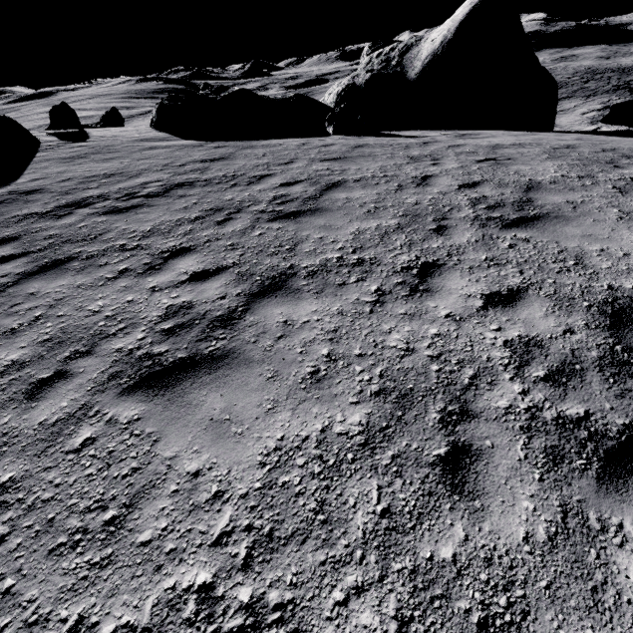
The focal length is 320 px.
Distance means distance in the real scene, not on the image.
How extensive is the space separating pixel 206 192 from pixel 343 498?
7.63 metres

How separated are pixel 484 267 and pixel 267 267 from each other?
10.3ft

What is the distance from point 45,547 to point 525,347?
14.3 feet

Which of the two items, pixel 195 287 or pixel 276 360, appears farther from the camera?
pixel 195 287

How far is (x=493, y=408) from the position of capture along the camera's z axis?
9.05 ft

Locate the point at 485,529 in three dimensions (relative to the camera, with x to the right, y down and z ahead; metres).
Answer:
(1.11, 1.40, 2.09)

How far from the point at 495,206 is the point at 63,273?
7708 mm

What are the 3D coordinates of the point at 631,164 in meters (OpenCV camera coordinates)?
(7.60, -3.66, 7.72)

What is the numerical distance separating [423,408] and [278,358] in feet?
4.99

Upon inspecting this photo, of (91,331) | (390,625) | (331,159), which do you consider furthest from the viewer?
(331,159)

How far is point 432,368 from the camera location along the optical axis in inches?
124

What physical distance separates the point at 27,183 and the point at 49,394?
9.79 m

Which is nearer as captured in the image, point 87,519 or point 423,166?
point 87,519

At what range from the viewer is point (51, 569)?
2.12 metres

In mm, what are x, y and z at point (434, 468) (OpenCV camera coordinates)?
(890, 1149, 2418)

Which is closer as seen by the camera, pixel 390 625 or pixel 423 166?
pixel 390 625

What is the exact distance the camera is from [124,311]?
14.2 feet

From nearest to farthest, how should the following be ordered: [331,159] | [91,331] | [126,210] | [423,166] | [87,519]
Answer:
[87,519]
[91,331]
[126,210]
[423,166]
[331,159]

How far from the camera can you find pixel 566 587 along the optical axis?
1.84 m

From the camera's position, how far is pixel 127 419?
2993mm

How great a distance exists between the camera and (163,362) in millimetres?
3527

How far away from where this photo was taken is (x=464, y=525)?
212 cm

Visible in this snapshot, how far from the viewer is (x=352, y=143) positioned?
11.0 m
